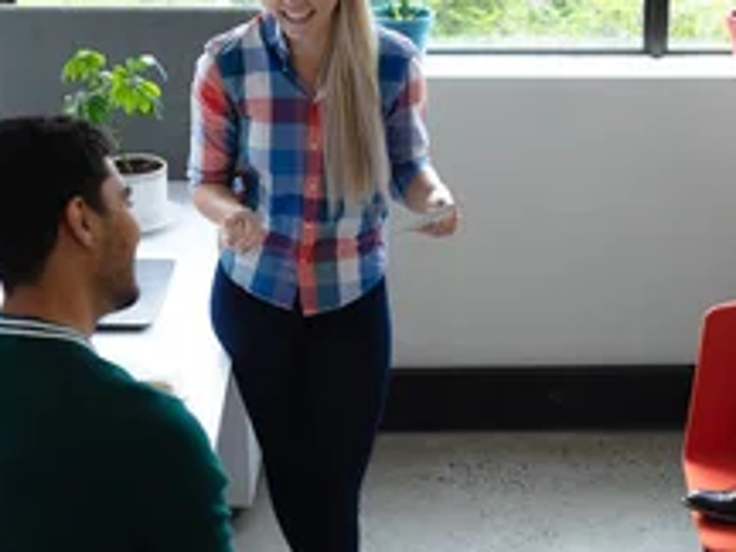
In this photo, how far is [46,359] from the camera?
6.50 ft

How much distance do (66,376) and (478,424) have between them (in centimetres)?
291

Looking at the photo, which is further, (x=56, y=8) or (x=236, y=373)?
(x=56, y=8)

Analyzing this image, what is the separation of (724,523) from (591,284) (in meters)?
1.38

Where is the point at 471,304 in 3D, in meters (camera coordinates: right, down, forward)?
(0.26, 0.07, 4.73)

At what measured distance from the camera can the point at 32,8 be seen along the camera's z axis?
14.1ft

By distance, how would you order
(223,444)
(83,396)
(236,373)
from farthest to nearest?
1. (223,444)
2. (236,373)
3. (83,396)

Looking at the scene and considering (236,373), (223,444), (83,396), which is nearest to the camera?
(83,396)

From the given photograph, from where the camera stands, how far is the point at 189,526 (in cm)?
203

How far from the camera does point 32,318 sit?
2037 millimetres

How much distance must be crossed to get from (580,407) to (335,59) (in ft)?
5.96

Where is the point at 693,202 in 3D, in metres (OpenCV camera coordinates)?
(0.80, -0.18, 4.60)

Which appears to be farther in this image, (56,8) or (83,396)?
(56,8)

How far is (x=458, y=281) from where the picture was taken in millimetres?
4709

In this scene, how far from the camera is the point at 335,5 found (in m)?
3.22

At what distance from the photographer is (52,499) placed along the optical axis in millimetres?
1977

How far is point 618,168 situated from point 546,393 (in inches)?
24.4

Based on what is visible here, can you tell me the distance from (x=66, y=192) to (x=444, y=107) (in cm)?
256

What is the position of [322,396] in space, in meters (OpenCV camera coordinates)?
(-0.08, 0.22, 3.41)

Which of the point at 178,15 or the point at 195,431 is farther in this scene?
the point at 178,15

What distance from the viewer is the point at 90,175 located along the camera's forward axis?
2064 millimetres

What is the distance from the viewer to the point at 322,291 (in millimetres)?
3317

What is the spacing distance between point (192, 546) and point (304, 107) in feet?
4.55
